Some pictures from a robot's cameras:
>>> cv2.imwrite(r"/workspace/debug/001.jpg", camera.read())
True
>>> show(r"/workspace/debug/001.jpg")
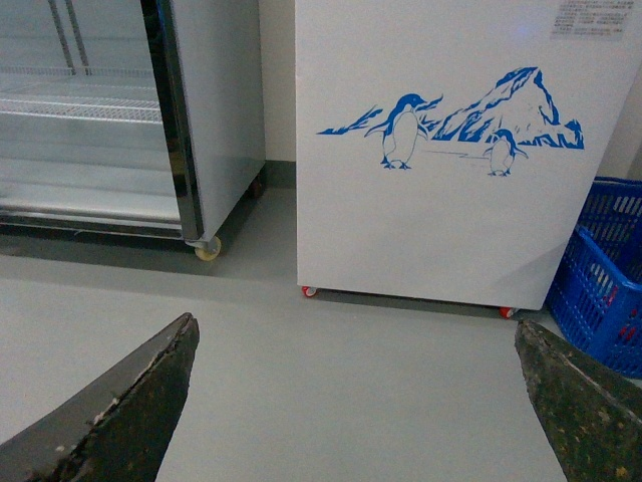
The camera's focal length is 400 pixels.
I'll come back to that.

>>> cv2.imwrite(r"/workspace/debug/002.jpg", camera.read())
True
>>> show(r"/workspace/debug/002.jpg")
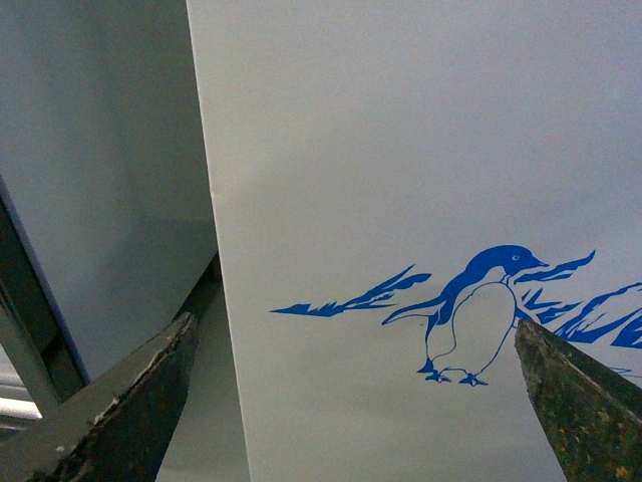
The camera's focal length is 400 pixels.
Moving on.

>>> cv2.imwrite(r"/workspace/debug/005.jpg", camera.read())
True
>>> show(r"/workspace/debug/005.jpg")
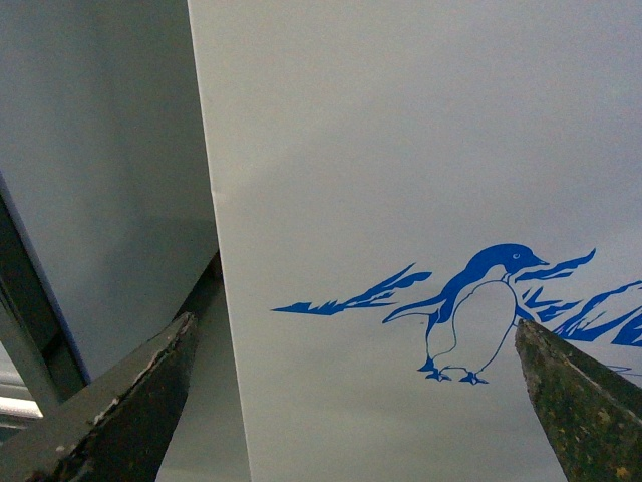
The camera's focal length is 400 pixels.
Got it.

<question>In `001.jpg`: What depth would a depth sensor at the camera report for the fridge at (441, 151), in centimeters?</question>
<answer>66.1 cm</answer>
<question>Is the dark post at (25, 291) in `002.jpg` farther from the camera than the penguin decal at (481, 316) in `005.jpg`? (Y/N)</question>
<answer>Y</answer>
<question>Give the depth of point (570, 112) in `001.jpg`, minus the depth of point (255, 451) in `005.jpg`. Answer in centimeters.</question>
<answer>21.2 cm</answer>
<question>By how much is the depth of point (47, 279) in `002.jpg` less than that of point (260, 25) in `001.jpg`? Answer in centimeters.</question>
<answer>75.7 cm</answer>
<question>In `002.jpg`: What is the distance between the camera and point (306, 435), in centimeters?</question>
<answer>37.3 cm</answer>
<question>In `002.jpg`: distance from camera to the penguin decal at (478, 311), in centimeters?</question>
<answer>27.3 cm</answer>
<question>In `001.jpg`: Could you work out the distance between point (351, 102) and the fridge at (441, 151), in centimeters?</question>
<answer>16.9 cm</answer>
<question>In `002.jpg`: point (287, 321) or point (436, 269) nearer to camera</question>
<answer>Point (436, 269)</answer>
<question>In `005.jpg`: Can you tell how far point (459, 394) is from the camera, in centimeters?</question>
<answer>32.0 cm</answer>
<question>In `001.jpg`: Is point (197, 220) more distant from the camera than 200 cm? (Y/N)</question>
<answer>N</answer>
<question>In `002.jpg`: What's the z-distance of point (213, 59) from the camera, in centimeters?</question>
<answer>20.5 cm</answer>
